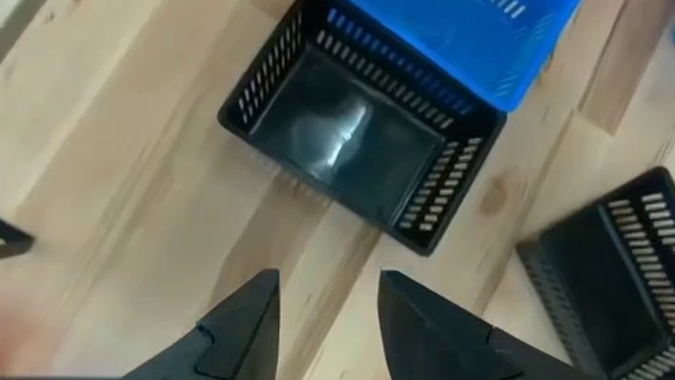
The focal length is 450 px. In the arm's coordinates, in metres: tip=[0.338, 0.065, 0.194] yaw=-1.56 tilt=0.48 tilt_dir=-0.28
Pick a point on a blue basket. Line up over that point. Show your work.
Blue basket: pixel (479, 11)
Where the gripper would land: (268, 273)
Error right in the picture ≈ 0.167 m
Error up in the picture ≈ 0.206 m
Picture right, in the arm's axes = (cos(yaw), sin(yaw)) = (cos(-1.56), sin(-1.56)) = (0.011, -1.000)
Picture up, in the arm's axes = (-sin(yaw), cos(yaw)) = (1.000, 0.011)
Move = error right × picture right + error up × picture up = 0.167 × (0.011, -1.000) + 0.206 × (1.000, 0.011) = (0.208, -0.165) m
Target = tip + move = (0.338, 0.065) + (0.208, -0.165) = (0.546, -0.100) m
Distance to move = √(0.208² + (-0.165)²) = 0.265 m
Lined up already (within 0.02 m)? 0.265 ≥ 0.02, so no
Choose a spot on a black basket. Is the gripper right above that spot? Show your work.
Black basket: pixel (343, 105)
Where the gripper would land: (268, 273)
Error right in the picture ≈ 0.054 m
Error up in the picture ≈ 0.124 m
Picture right, in the arm's axes = (cos(yaw), sin(yaw)) = (cos(-1.56), sin(-1.56)) = (0.011, -1.000)
Picture up, in the arm's axes = (-sin(yaw), cos(yaw)) = (1.000, 0.011)
Move = error right × picture right + error up × picture up = 0.054 × (0.011, -1.000) + 0.124 × (1.000, 0.011) = (0.125, -0.053) m
Target = tip + move = (0.338, 0.065) + (0.125, -0.053) = (0.463, 0.012) m
Distance to move = √(0.125² + (-0.053)²) = 0.136 m
Lined up (within 0.02 m)? 0.136 ≥ 0.02, so no
